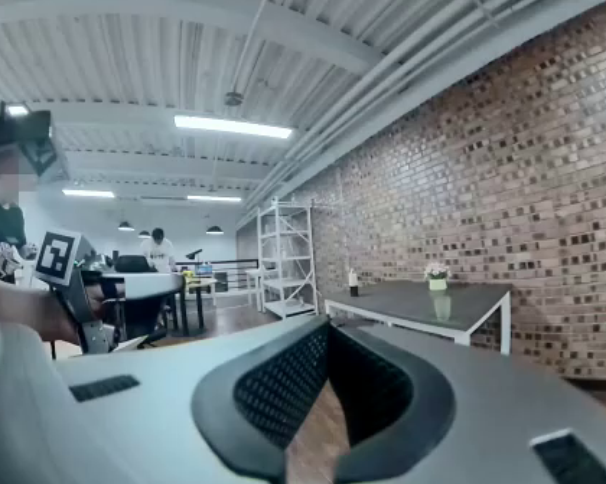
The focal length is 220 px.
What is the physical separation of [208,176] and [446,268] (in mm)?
4220

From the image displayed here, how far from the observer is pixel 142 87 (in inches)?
71.29

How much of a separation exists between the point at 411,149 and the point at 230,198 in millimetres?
4069

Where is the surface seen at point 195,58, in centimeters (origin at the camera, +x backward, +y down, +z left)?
(-157.1, -172.5, 111.2)

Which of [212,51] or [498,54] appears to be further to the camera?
[212,51]

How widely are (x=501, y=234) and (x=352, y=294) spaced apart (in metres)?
1.173

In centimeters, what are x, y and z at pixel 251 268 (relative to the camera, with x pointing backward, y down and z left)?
(-534.0, 66.2, 124.8)

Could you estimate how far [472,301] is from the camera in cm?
101.2

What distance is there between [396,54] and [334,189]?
1933mm

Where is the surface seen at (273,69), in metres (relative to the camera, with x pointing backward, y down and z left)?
(-1.822, -1.754, 0.352)

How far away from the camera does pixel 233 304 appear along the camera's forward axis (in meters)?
4.838

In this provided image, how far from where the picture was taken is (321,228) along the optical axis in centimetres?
335.5

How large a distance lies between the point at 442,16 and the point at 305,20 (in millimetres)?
1047

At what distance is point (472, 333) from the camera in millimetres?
1381

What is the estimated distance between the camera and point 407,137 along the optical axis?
1.766m

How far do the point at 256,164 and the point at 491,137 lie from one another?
413.8 cm

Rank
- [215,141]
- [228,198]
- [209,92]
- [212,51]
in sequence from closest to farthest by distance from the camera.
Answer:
1. [212,51]
2. [209,92]
3. [215,141]
4. [228,198]

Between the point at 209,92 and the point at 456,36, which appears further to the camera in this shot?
the point at 209,92

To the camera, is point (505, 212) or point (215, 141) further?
point (215, 141)

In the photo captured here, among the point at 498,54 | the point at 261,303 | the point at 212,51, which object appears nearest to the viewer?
the point at 498,54

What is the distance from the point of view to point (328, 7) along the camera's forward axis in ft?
3.711

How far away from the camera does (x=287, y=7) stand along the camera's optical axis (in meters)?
1.128

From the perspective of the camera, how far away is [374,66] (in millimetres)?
1490
